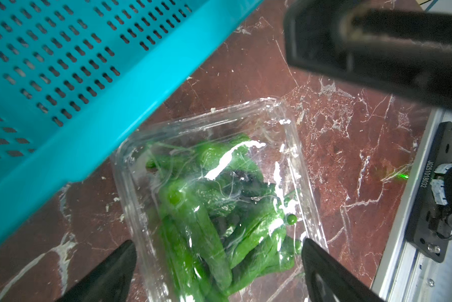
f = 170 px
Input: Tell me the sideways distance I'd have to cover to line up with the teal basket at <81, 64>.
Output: Looks like 12.2 centimeters left.
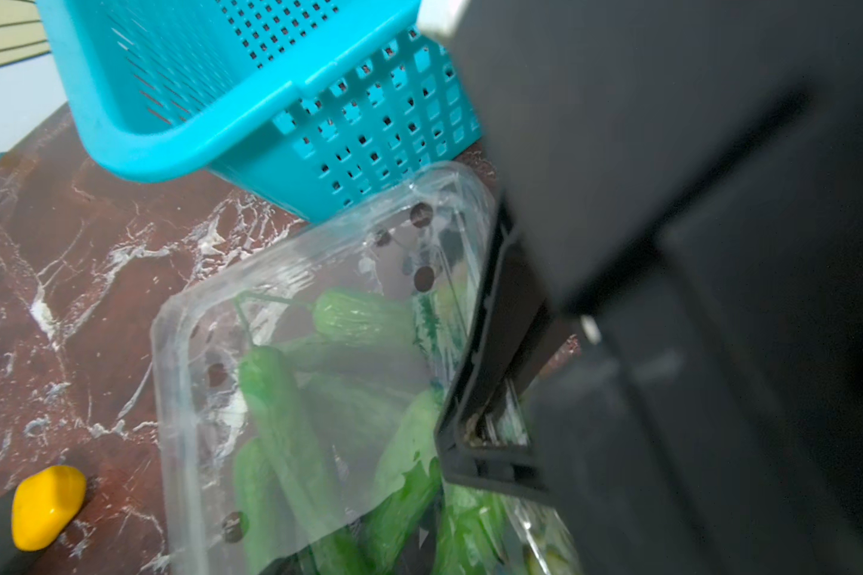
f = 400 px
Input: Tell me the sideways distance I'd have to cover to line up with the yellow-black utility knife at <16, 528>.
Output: Looks like 21.4 centimeters left.
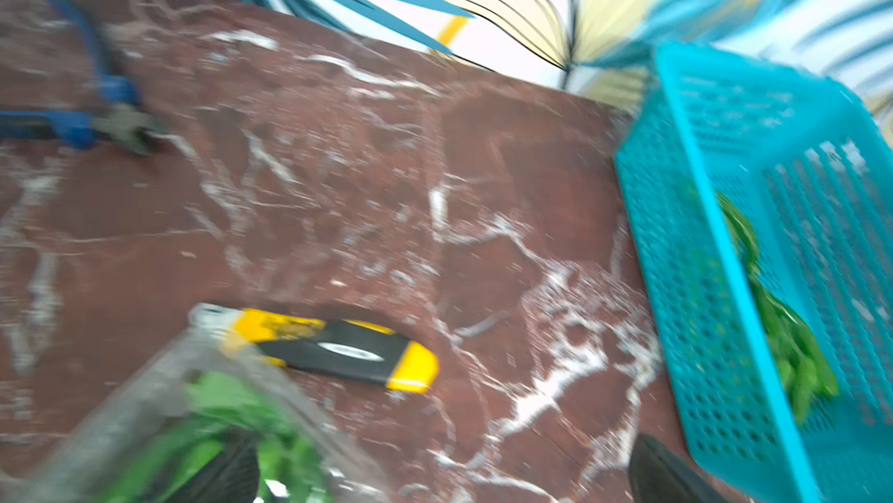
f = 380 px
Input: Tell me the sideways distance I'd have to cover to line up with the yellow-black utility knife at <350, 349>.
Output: Looks like 5.9 centimeters left.
